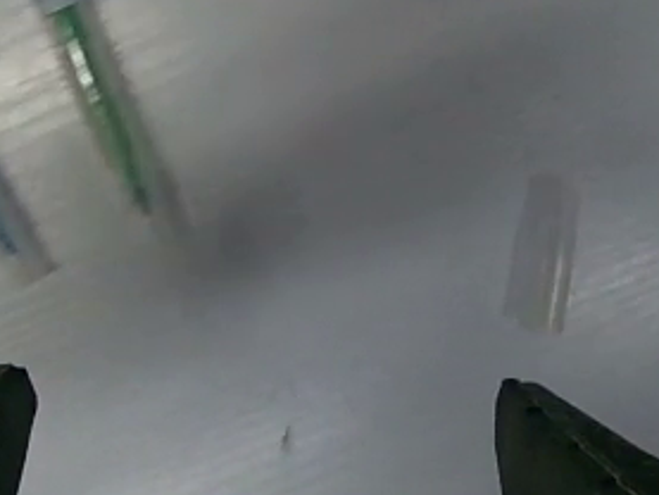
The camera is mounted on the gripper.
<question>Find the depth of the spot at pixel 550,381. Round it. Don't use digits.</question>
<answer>Twenty-two centimetres.</answer>
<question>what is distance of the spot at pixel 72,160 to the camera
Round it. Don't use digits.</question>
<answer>Twenty centimetres.</answer>
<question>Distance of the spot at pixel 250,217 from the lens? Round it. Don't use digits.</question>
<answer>Twenty-one centimetres.</answer>
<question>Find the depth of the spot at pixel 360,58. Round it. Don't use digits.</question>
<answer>Twenty centimetres.</answer>
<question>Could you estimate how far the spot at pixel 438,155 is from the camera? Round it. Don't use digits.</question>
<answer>Twenty-one centimetres.</answer>
